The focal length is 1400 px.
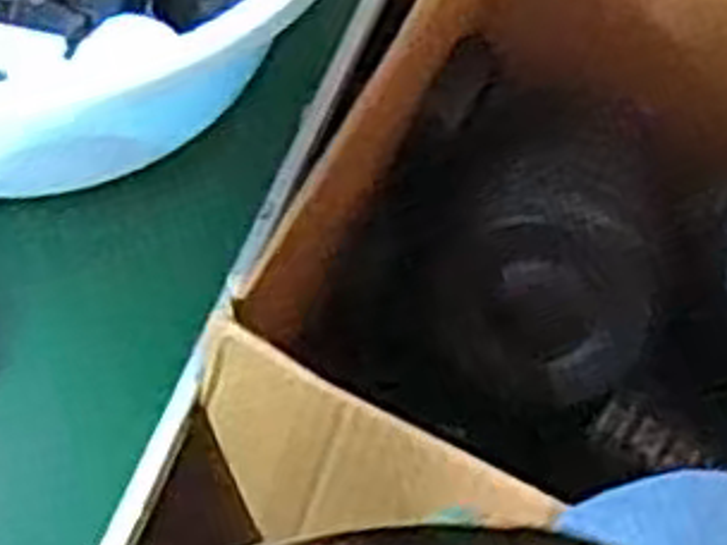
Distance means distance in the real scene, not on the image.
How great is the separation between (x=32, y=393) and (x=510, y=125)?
1.419ft

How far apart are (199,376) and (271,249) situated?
0.08 m

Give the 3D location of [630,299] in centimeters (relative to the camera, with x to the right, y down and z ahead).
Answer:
(14.0, 1.3, 80.3)

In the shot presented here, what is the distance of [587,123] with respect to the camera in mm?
946

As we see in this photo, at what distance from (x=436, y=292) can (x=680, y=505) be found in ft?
1.05

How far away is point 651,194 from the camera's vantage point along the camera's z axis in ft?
3.06

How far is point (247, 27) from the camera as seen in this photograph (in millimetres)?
709

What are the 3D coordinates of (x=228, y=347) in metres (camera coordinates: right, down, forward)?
(-0.061, 0.034, 0.637)

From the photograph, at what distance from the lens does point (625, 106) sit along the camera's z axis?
0.93 m

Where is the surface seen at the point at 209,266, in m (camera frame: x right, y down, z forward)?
(-0.082, -0.003, 0.743)

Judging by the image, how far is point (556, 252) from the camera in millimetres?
772

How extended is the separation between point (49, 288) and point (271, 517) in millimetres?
161

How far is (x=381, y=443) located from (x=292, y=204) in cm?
15.7

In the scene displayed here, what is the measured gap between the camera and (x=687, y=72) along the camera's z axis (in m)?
0.91

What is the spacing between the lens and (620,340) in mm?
807

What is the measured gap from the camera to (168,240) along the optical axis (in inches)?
28.91

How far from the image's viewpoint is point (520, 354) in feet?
2.66
